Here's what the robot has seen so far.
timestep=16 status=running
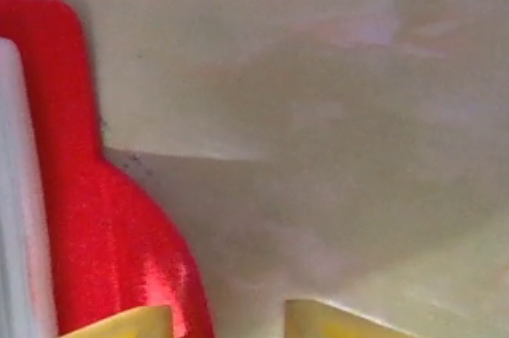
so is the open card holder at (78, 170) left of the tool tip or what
yes
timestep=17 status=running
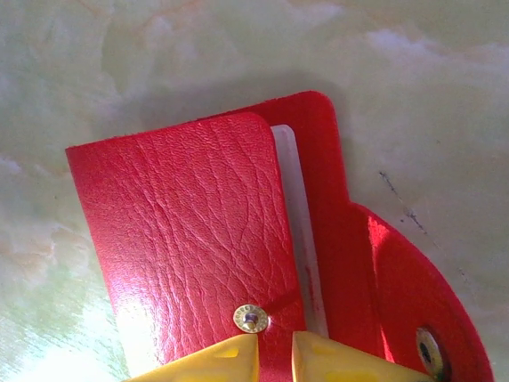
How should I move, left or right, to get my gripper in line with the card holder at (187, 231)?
left
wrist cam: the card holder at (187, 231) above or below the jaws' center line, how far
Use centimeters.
2.9 cm up
